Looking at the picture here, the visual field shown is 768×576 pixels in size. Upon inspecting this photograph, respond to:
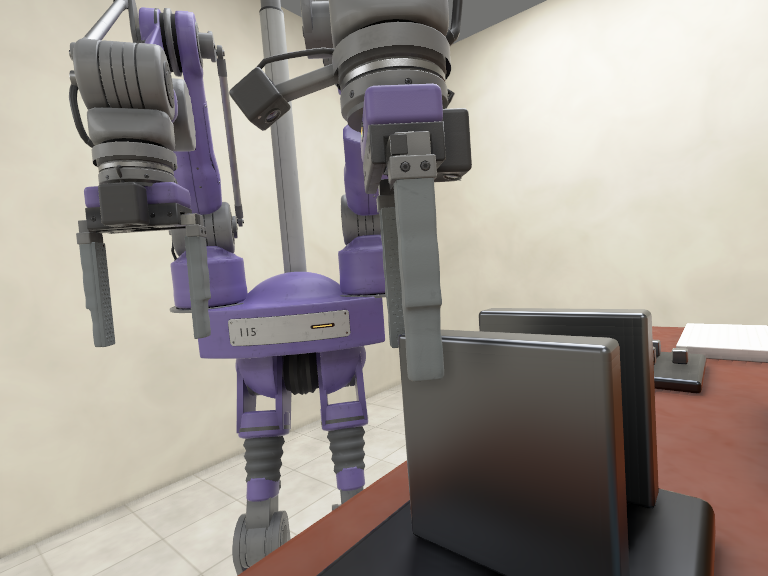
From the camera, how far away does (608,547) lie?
0.612ft

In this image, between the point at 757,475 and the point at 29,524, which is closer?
the point at 757,475

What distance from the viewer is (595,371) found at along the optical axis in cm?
18.3

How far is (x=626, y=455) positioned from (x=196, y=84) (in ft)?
2.67

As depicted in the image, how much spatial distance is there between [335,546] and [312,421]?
2.40 metres

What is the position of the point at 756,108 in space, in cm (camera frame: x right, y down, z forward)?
(184.1, -88.7, 202.0)

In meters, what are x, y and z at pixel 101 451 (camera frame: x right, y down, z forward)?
(-1.182, 0.684, 1.709)

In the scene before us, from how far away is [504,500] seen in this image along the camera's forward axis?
21.8 cm

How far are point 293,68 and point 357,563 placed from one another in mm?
2793

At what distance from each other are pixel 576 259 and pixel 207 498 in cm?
242.5

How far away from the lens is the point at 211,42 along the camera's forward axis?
2.303 feet

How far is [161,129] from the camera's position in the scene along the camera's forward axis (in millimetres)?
382

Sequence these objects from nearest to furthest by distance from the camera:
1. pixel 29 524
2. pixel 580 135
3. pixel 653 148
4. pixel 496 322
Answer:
pixel 496 322
pixel 29 524
pixel 653 148
pixel 580 135

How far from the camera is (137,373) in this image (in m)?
1.82

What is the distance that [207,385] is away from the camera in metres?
2.06

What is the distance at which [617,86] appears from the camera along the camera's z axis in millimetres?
2387

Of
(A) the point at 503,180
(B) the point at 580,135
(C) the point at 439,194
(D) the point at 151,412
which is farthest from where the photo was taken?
(C) the point at 439,194

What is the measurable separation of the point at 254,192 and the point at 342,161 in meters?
0.77

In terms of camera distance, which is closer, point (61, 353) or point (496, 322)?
point (496, 322)

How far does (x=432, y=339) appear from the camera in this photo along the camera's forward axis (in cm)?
20.0

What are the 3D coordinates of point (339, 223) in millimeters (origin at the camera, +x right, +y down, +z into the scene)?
(-304, -441, 2792)

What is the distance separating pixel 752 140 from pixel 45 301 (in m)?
3.28

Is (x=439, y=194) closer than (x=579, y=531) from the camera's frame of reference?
No
